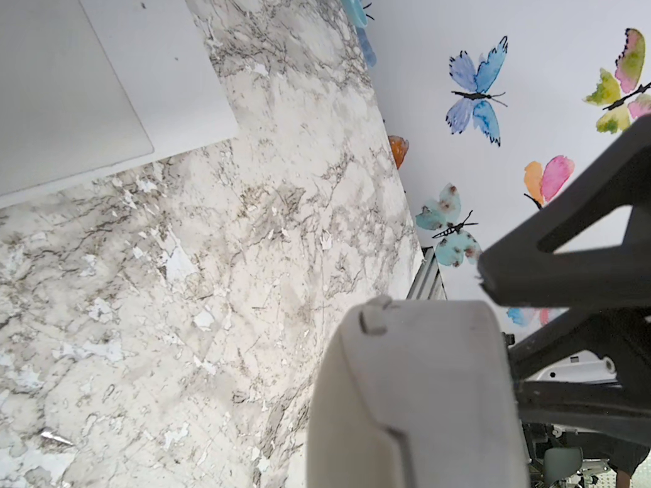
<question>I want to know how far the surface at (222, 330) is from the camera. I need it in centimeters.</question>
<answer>29.9 cm.</answer>
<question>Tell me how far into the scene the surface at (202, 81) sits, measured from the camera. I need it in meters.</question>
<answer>0.324 m.</answer>
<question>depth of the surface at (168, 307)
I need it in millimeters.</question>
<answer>267 mm.</answer>
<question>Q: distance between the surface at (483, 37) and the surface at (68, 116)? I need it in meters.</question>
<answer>0.587 m.</answer>
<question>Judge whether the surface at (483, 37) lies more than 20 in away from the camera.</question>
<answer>Yes.</answer>
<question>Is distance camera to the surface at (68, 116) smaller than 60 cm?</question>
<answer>Yes.</answer>
